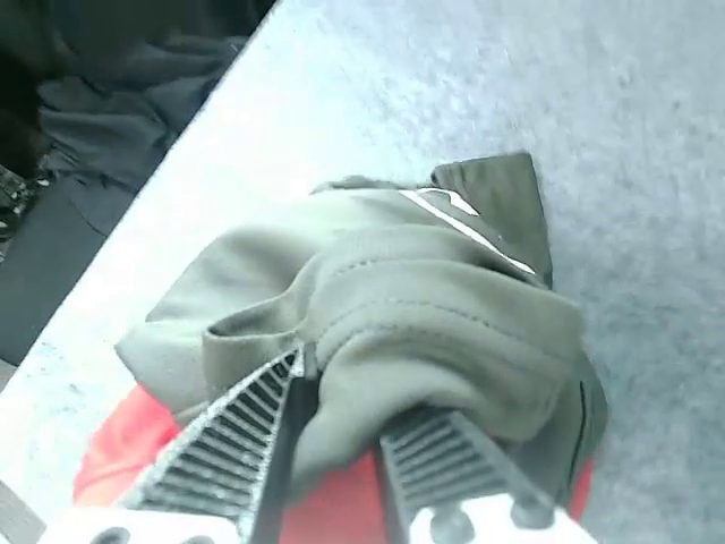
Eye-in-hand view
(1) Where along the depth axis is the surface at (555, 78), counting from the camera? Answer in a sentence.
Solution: In camera coordinates, the surface at (555, 78) has a depth of 368 mm.
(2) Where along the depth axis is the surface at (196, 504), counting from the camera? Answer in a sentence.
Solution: In camera coordinates, the surface at (196, 504) has a depth of 81 mm.
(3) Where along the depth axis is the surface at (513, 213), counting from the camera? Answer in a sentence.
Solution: In camera coordinates, the surface at (513, 213) has a depth of 334 mm.
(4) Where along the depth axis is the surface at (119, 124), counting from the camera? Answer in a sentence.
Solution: In camera coordinates, the surface at (119, 124) has a depth of 778 mm.
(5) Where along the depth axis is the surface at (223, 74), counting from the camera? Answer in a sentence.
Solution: In camera coordinates, the surface at (223, 74) has a depth of 628 mm.
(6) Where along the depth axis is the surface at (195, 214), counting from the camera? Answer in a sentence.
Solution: In camera coordinates, the surface at (195, 214) has a depth of 406 mm.
